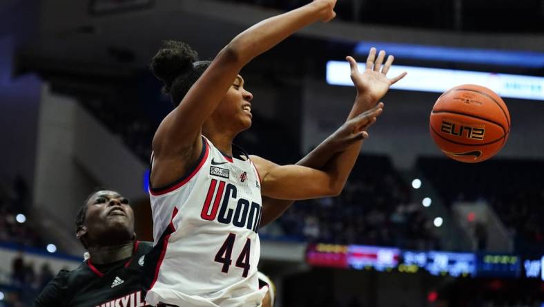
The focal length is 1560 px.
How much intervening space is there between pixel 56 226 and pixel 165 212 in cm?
3695

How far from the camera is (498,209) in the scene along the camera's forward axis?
152ft

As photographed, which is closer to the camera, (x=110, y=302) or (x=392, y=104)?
(x=110, y=302)

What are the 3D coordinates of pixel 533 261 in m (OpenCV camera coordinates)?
(6.91, 2.83, 41.12)

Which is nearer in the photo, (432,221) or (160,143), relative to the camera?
(160,143)

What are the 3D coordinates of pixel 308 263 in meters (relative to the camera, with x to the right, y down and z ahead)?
(0.97, 2.90, 41.09)

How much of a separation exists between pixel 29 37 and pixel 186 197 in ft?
134

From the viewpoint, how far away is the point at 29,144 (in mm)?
44781

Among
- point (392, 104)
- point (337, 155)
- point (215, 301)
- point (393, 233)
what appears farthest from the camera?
point (392, 104)

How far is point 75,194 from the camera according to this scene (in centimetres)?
4587

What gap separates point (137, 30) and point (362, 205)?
27.2ft

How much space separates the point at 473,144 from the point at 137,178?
3483 centimetres

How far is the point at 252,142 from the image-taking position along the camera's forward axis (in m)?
48.5

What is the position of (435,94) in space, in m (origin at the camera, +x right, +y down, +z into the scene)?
(5.43, -1.96, 51.81)

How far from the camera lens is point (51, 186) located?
4447cm

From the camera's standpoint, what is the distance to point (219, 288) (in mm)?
5699

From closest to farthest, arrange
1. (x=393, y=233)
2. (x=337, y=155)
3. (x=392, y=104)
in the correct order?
1. (x=337, y=155)
2. (x=393, y=233)
3. (x=392, y=104)

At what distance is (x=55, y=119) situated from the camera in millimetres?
44750

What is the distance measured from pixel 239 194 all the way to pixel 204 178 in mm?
225

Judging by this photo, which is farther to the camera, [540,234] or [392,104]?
[392,104]

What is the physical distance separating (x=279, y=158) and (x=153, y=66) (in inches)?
1639

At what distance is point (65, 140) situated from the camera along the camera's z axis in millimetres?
45344

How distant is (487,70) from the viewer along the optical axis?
50531 millimetres
